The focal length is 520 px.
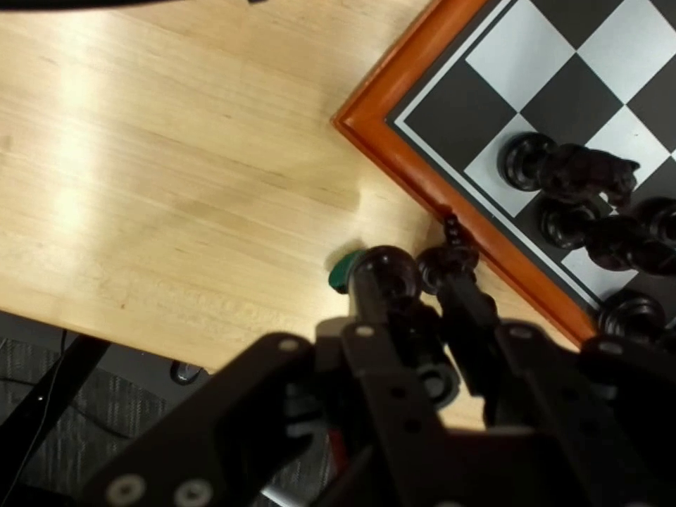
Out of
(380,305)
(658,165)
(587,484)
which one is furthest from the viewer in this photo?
(658,165)

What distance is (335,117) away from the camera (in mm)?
270

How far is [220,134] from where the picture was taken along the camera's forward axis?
279mm

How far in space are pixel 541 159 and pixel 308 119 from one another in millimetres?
121

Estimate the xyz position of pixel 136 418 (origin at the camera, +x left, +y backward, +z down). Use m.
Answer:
(0.553, -1.405, 0.455)

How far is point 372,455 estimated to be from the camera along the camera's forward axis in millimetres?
86

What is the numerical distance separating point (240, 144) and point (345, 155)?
2.28 inches

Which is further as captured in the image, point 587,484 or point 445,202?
point 445,202

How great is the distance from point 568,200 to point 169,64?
0.206 meters

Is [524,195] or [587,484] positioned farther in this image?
[524,195]

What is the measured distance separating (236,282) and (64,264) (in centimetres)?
9.8

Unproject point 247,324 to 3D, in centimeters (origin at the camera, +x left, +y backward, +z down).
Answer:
(5.5, -31.0, 4.3)

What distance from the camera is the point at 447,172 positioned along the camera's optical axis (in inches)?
10.76

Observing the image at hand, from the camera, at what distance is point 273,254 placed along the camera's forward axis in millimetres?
300

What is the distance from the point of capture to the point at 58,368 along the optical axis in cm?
86.9

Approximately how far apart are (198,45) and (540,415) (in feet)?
0.801

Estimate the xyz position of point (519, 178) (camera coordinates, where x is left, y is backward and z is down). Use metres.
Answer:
(-0.092, -0.267, -0.038)

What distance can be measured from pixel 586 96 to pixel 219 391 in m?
0.248

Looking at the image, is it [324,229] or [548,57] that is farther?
[324,229]

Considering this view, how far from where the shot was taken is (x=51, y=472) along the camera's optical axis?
1449 mm

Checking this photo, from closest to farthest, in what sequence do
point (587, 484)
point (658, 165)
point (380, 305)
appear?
point (587, 484) → point (380, 305) → point (658, 165)

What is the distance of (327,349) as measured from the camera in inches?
5.00

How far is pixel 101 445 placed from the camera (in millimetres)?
1426
